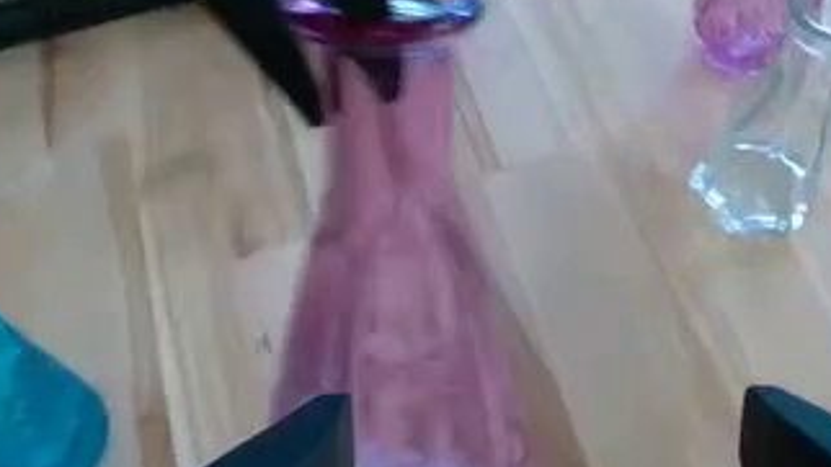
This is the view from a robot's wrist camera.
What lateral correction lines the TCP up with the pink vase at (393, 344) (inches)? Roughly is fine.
1 in left

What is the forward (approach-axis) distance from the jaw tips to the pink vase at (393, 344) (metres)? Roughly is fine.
approximately 0.06 m

